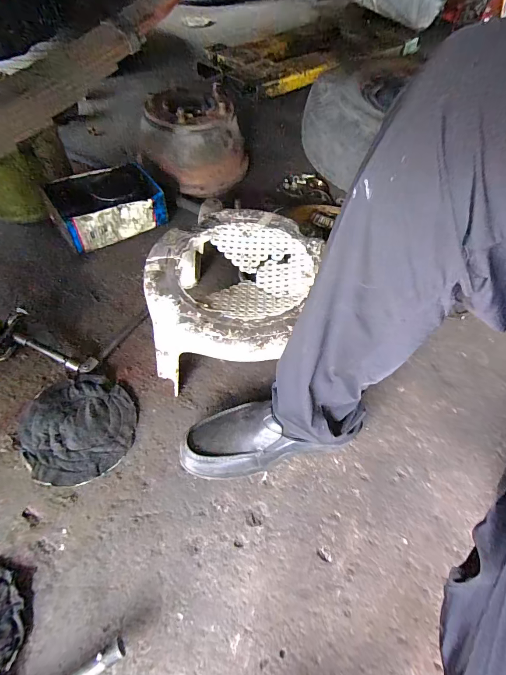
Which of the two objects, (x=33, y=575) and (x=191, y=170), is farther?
(x=191, y=170)

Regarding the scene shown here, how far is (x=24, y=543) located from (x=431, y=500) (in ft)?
2.05

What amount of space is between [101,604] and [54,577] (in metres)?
0.08

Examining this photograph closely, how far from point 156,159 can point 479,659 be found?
1.09 meters

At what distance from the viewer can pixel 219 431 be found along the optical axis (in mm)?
543

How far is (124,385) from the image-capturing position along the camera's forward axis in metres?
0.65

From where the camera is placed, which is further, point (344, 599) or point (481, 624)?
point (344, 599)

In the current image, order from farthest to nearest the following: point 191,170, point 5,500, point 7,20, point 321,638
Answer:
1. point 191,170
2. point 7,20
3. point 5,500
4. point 321,638

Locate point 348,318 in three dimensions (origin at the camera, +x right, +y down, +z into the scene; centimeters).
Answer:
(9.4, -1.9, 33.6)

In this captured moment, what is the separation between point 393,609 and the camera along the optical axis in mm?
477

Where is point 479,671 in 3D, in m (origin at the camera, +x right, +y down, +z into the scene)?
(0.176, 0.259, 0.267)

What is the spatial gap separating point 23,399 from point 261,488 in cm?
45.4

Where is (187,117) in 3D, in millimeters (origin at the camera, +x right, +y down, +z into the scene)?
(-178, -592, 926)

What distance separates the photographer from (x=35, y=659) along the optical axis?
0.42m

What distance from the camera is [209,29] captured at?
209.8cm

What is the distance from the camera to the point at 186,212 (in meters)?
0.97

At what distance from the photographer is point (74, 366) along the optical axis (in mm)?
635

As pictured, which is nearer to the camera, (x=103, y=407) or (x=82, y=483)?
(x=82, y=483)

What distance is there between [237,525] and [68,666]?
0.846 feet

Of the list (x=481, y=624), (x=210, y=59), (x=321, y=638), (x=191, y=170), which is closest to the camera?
(x=481, y=624)

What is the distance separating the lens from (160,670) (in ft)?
1.41

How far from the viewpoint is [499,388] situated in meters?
0.70

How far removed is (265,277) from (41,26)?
0.69 metres
